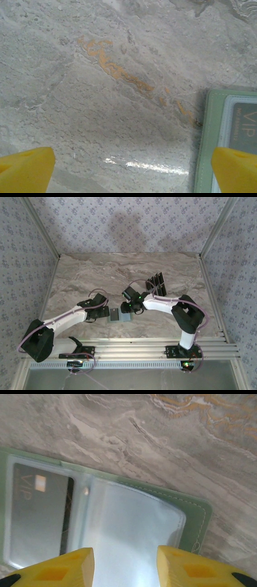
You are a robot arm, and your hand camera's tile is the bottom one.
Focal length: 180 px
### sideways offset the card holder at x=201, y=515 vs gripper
44 millimeters right

